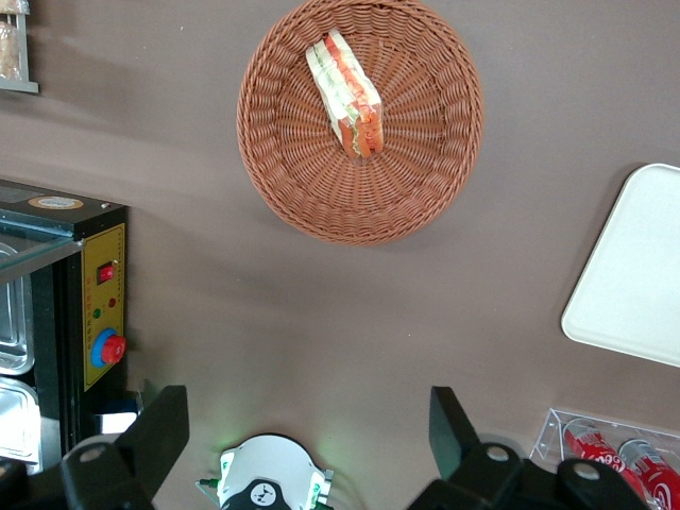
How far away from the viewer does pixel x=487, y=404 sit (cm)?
about 66 centimeters
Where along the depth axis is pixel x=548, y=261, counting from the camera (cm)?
about 58 centimeters
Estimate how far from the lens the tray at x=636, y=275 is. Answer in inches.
about 23 inches
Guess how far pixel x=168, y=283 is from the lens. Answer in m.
about 0.64 meters
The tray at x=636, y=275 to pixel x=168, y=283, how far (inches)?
about 27 inches
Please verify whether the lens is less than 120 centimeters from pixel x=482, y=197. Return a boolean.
true
